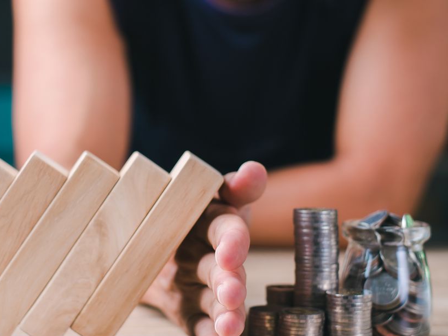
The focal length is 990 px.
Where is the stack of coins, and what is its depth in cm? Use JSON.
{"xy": [315, 255], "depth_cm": 55.7}
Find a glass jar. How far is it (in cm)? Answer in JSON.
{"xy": [391, 276], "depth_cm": 55.1}
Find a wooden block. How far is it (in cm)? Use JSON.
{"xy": [147, 249], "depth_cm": 55.0}
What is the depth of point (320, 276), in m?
0.560
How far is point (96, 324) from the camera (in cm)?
55.2
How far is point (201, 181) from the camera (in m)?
0.546
